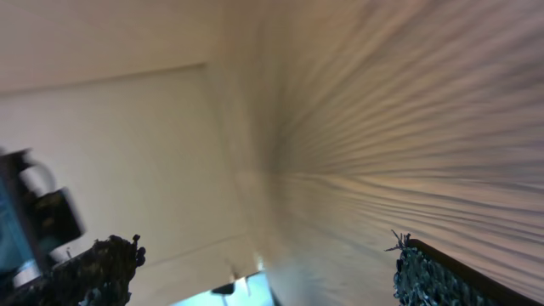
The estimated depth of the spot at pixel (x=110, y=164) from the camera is 86.6 cm.
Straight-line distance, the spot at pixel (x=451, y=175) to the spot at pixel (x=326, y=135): 13.6 cm.
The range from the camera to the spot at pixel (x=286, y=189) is 45.3 cm.
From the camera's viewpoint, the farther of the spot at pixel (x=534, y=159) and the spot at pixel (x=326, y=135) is the spot at pixel (x=326, y=135).
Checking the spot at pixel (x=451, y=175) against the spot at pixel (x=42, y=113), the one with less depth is the spot at pixel (x=451, y=175).
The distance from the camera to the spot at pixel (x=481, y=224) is 14.9 cm.
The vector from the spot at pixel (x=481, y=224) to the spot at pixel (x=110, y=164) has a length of 94.7 cm.
